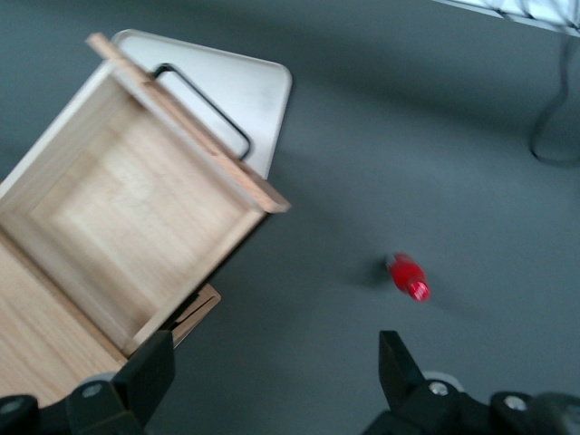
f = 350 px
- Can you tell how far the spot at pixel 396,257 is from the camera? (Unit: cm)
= 66.5
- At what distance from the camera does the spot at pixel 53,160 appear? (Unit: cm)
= 48.9
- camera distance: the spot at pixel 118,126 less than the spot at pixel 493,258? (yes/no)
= yes
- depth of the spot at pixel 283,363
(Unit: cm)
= 73.4
